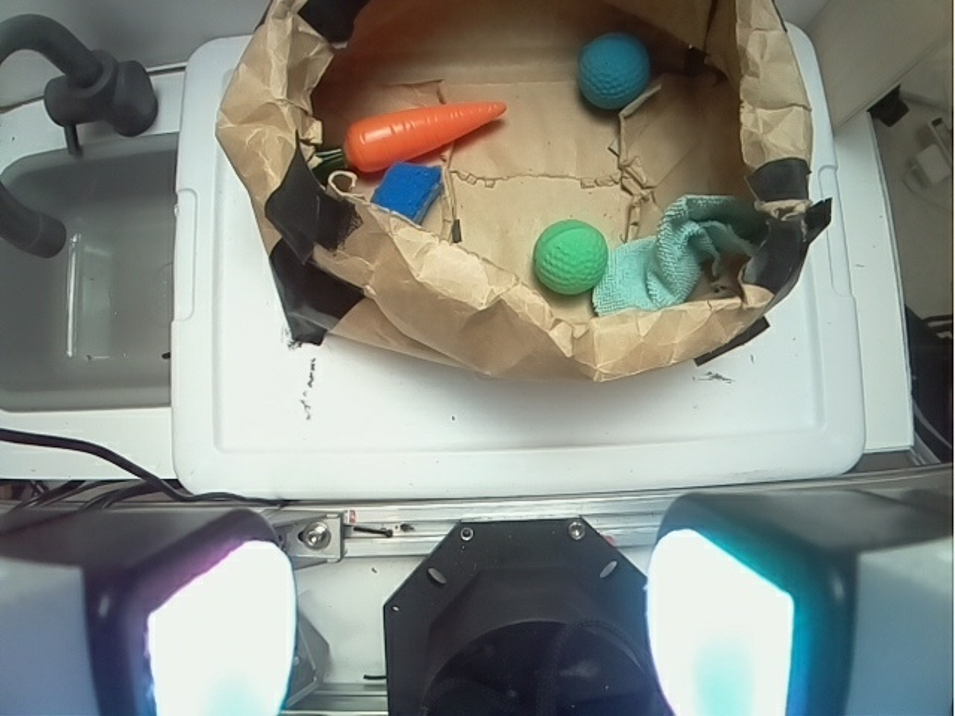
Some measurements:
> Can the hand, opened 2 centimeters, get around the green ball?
No
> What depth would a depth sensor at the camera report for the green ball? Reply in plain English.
Depth: 27 centimeters.
